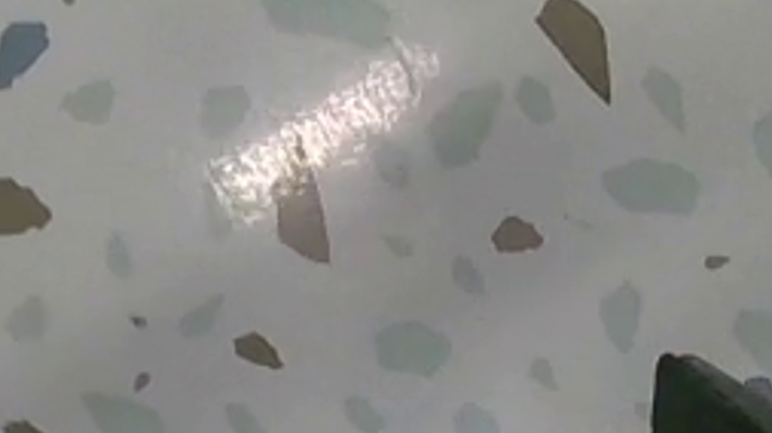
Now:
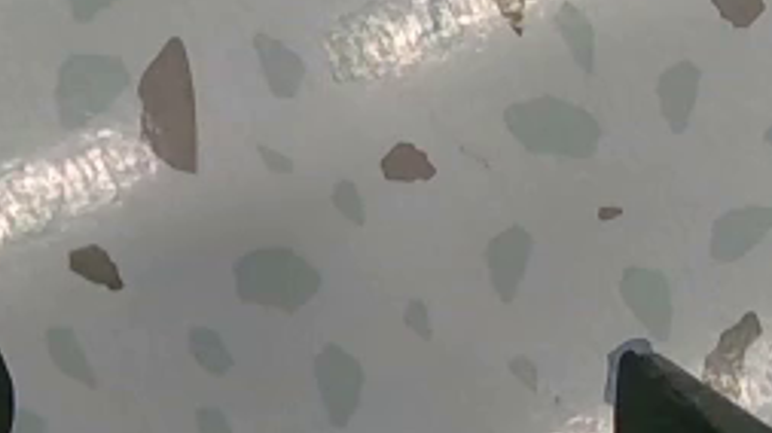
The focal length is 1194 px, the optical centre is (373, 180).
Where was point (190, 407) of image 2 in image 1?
out of view
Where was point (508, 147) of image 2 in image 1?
[609, 211]
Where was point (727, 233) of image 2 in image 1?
out of view
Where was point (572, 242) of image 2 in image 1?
[682, 293]
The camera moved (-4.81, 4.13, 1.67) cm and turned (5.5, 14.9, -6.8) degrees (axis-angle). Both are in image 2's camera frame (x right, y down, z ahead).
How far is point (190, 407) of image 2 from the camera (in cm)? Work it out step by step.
Match in image 1: out of view, so can't triangulate
Depth: about 24.7 cm
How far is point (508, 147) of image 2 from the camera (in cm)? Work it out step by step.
Match in image 1: (609, 211)
Lens distortion: small
With the camera's turn undone = (609, 211) rotated by (-5.5, -14.9, 6.8) degrees = (284, 334)
Disparity in x = 284 - 508 = -224 px
Pixels from centre = 284 - 373 = -89 px
Depth = (focal length * move right - pixels from centre * move ahead) / disparity = (1194 * (-4.81) - (-89) * 1.67) / (-224) = (-5743.14 - (-148.63)) / (-224) = -5594.51 / (-224) = 25.0 cm
